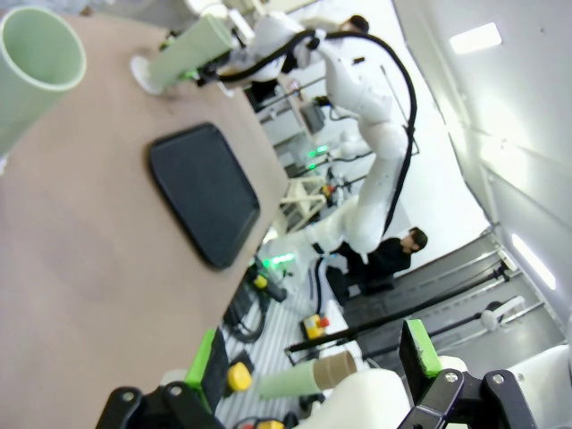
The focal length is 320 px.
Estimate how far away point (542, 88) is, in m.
1.744
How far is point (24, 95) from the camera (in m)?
0.152
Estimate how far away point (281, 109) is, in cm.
229.9
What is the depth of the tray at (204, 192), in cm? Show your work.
Actual size ~ 26.9 cm
Edges: (175, 134), (240, 249)
Size in the image = sqrt((240 - 175)**2 + (249 - 134)**2) = 132 px
Distance from the camera = focal length * actual size / size in the image = 320 * 26.9 / 132 = 65.2 cm
